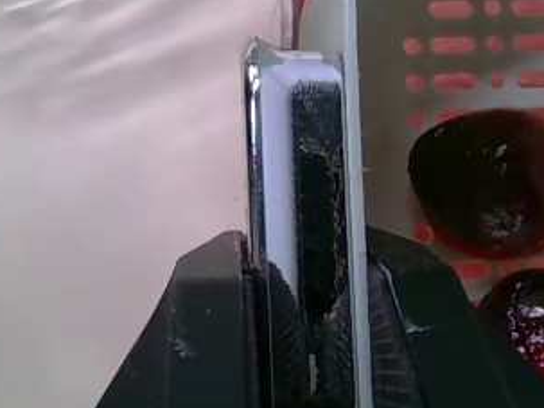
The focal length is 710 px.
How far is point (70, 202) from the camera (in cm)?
18.0
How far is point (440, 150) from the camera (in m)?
0.135
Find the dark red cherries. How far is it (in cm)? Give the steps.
Location: (498, 178)
Endpoints: (475, 111), (527, 255)
Size in the image = √((527 − 475)² + (255 − 111)²) = 153 px
Physical size ≈ 3.0 cm
Depth = focal length × physical size / size in the image = 710 × 3.0 / 153 = 13.9 cm
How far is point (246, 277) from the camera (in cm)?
7.7
